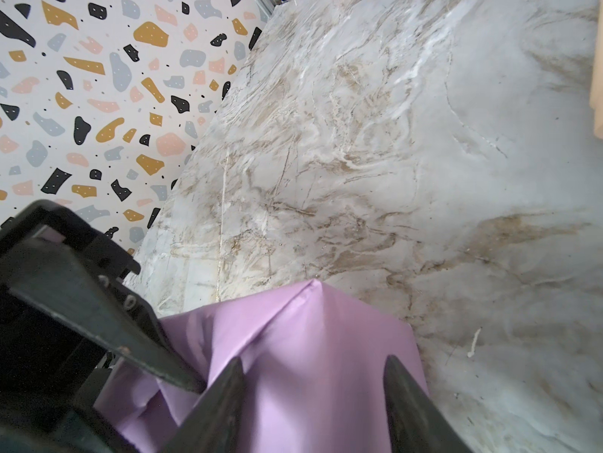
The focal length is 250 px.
### If I'm looking through this camera, how far away is the spot at x=384, y=139 in cm? Digits only.
26.1

### If I'm looking through this camera, how far away is the spot at x=490, y=151 in cm? Digits only.
19.1

### If I'm looking through this camera, how far away is the spot at x=558, y=25 in cm? Digits only.
19.1

